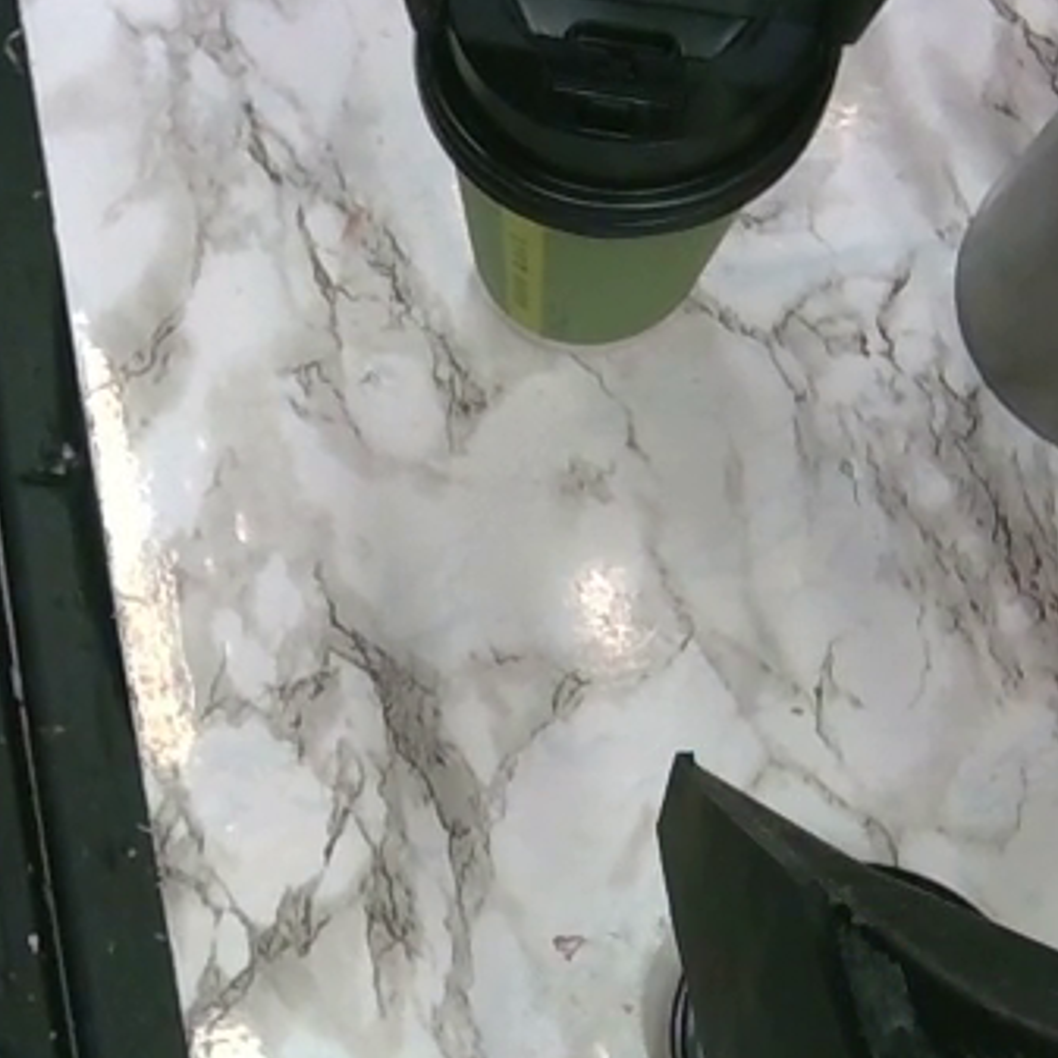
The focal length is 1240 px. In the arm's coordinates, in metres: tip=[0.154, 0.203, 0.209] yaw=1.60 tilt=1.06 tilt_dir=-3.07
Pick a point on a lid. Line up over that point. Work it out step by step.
Lid: pixel (629, 51)
Spot straight below the gripper: (398, 853)
Offset right in the image ≈ 0.056 m
Offset up in the image ≈ 0.153 m
Image right, in the arm's axes = (cos(yaw), sin(yaw)) = (cos(1.60), sin(1.60)) = (-0.029, 1.000)
Image up, in the arm's axes = (-sin(yaw), cos(yaw)) = (-1.000, -0.029)
Move = offset right · image right + offset up · image up = 0.056 · (-0.029, 1.000) + 0.153 · (-1.000, -0.029) = (-0.155, 0.052) m
Target = tip + move = (0.154, 0.203) + (-0.155, 0.052) = (-0.001, 0.255) m
Length of the move = √((-0.155)² + 0.052²) = 0.163 m
Lined up already (within 0.02 m)? 0.163 ≥ 0.02, so no
